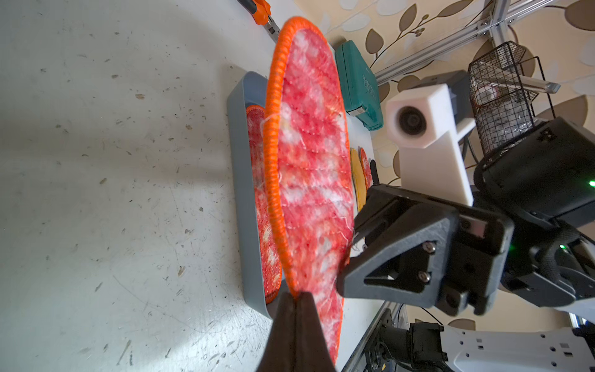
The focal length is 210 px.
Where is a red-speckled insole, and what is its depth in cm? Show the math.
Position in the image: (255, 111)
Edge pixels: (254, 105), (274, 297)
Size in pixels = √((274 - 254)² + (297 - 105)²) = 193 px
True size ≈ 23.4 cm
Distance from the camera = focal length × true size / size in pixels = 210 × 23.4 / 193 = 25.5 cm
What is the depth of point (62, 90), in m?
0.146
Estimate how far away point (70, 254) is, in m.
0.135
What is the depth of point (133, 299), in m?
0.157
